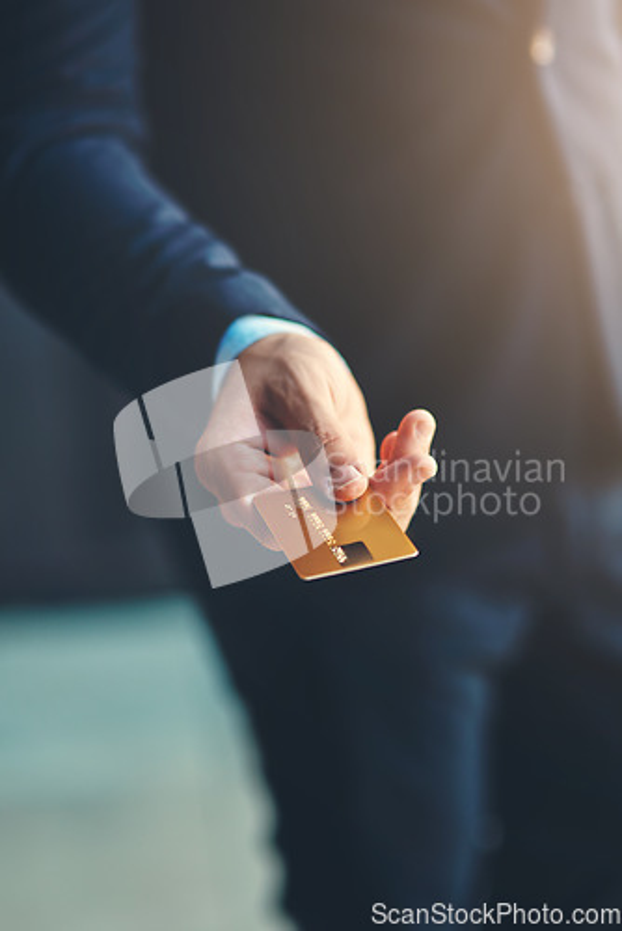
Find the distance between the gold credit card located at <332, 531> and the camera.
roughly 48.3cm
